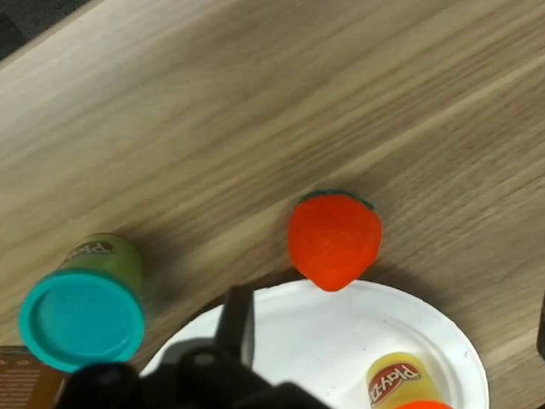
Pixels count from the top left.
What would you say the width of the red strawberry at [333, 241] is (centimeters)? Just about 4.5cm.
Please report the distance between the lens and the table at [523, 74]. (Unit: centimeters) It's about 26.5cm away.
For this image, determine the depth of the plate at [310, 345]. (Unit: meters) Maybe 0.314m.
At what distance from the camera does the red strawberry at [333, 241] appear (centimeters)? That's 24.2cm.
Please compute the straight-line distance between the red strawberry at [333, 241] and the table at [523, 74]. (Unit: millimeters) Around 128mm.
